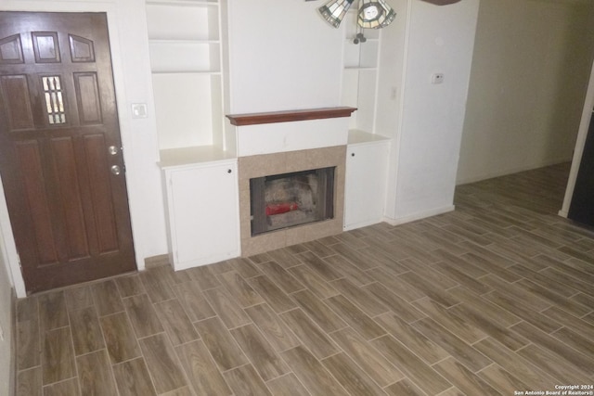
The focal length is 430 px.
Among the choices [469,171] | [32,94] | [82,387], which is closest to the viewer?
[82,387]

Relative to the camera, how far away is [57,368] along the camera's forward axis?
2486 mm

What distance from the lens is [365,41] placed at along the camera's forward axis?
420 cm

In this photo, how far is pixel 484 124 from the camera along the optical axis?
5816mm

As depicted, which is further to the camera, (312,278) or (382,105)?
(382,105)

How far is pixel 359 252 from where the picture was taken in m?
3.96

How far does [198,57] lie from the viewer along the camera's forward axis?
3.69 m

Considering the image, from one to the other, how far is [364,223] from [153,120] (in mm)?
2344

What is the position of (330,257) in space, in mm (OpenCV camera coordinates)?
(306, 536, 3871)

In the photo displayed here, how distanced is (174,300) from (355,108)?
8.55 feet

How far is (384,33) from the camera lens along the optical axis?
4164 millimetres

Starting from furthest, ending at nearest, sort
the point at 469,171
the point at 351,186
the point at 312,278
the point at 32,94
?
1. the point at 469,171
2. the point at 351,186
3. the point at 312,278
4. the point at 32,94

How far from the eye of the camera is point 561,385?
2393 mm

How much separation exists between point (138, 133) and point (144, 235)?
33.3 inches

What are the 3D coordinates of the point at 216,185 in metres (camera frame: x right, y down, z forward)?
(-0.67, -0.10, 3.56)

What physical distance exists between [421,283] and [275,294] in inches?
46.3

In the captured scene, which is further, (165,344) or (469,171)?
(469,171)

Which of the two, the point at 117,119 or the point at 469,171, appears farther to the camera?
the point at 469,171

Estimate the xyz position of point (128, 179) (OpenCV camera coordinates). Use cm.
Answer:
(-132, -14, 335)

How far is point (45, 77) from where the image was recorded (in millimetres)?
2916

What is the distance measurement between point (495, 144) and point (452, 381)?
4480 mm

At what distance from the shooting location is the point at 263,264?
12.2ft

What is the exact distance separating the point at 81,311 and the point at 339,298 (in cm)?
185
